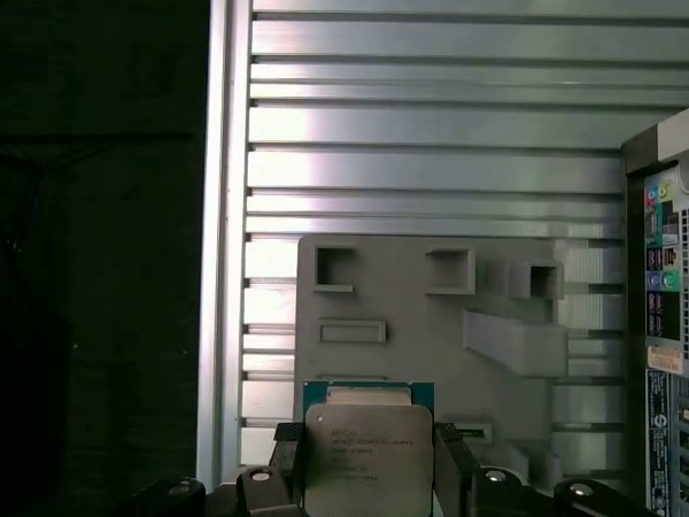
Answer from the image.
I'd like to know the distance between the cpu at (365, 458) and the grey fixture at (435, 326).
A. 53.4 cm B. 24.6 cm
Answer: B.
I need to know which of the cpu at (365, 458) and the grey fixture at (435, 326) is farther from the camera.
A. the grey fixture B. the cpu
Answer: A.
I'm trying to figure out how much farther back the surface at (139, 31) is than the surface at (510, 118). Any idea?
A. 84.6 cm B. 126.3 cm C. 188.4 cm
Answer: A.
The surface at (431, 425) and the surface at (426, 207): distance?
A. 27.1 cm B. 49.4 cm
Answer: A.
